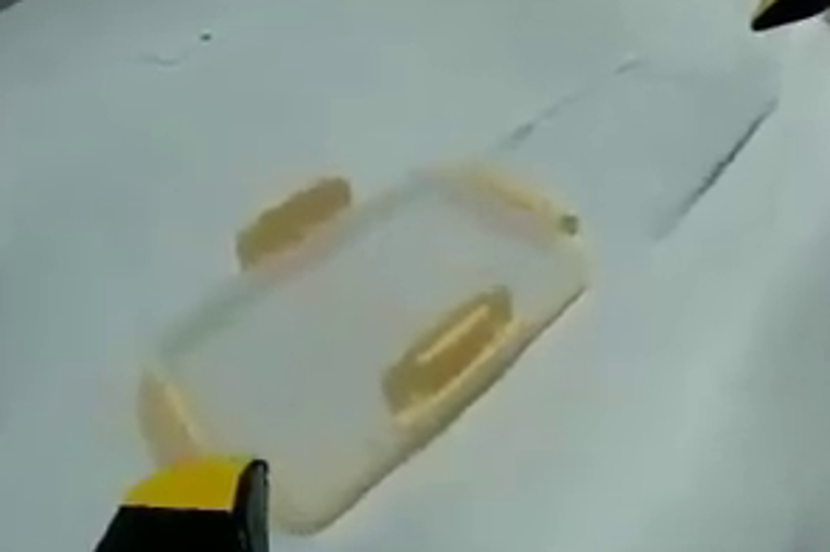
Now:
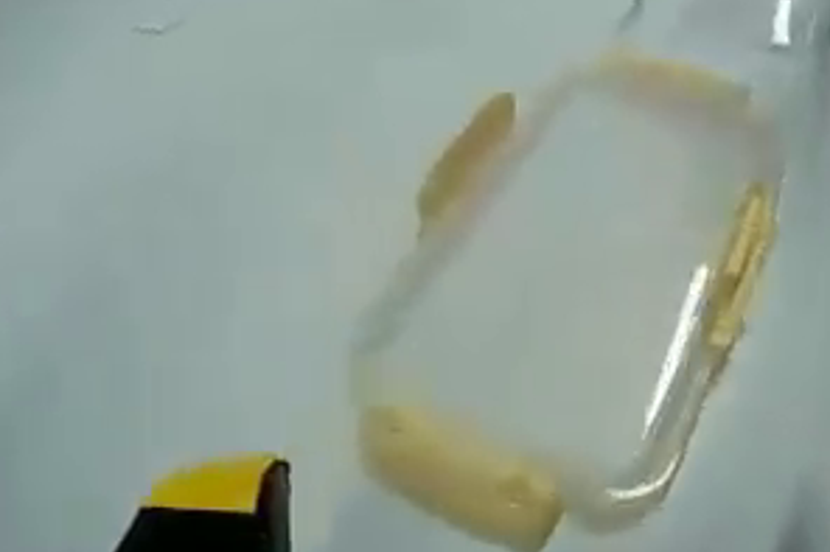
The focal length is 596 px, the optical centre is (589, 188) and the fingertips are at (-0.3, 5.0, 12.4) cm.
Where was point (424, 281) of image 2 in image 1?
[227, 314]
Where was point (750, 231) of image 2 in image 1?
[465, 332]
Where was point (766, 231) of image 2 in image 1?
[507, 338]
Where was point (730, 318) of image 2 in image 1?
[434, 405]
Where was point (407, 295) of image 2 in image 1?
[212, 320]
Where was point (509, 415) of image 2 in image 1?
[246, 434]
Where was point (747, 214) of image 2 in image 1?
[468, 317]
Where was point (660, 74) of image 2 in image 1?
[501, 190]
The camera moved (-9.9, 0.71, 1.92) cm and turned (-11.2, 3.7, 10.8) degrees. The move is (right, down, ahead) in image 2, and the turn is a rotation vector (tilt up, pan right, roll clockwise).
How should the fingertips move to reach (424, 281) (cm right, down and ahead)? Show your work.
In image 1: (227, 314)
Lens distortion: too large to triangulate
Depth: about 20.1 cm
Right of the camera: about -5.8 cm
Down from the camera: about 3.3 cm
From the fingertips = (right, down, depth) - fingertips = (-5.8, 3.3, 20.1) - (-0.3, 5.0, 12.4) = (-5.5, -1.7, 7.7) cm
Would closing now pinch that exact spot? no
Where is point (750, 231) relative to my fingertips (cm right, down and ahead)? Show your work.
In image 1: (465, 332)
Lens distortion: small
Corrected for the turn = (465, 332) rotated by (11.2, -3.7, -10.8) degrees = (447, 238)
Shift in x = 447 - 750 = -303 px
Pixels from centre = 447 - 589 = -142 px
Depth = (focal length * move right - pixels from centre * move ahead) / shift = (596 * (-9.9) - (-142) * 1.92) / (-303) = (-5900.4 - (-272.64)) / (-303) = -5627.76 / (-303) = 18.6 cm
Right of the camera = (x - centre x) * depth / focal length = (750 - 589) * 18.6 / 596 = 5.0 cm
Down from the camera = (y - centre y) * depth / focal length = (231 - 188) * 18.6 / 596 = 1.3 cm
From the fingertips = (right, down, depth) - fingertips = (5.0, 1.3, 18.6) - (-0.3, 5.0, 12.4) = (5.3, -3.7, 6.2) cm
Would closing now pinch that exact spot? no
